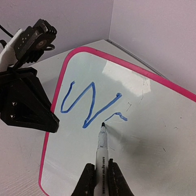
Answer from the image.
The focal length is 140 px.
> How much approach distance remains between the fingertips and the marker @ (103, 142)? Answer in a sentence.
The forward distance from the fingertips along the tool axis to the marker @ (103, 142) is 0.025 metres.
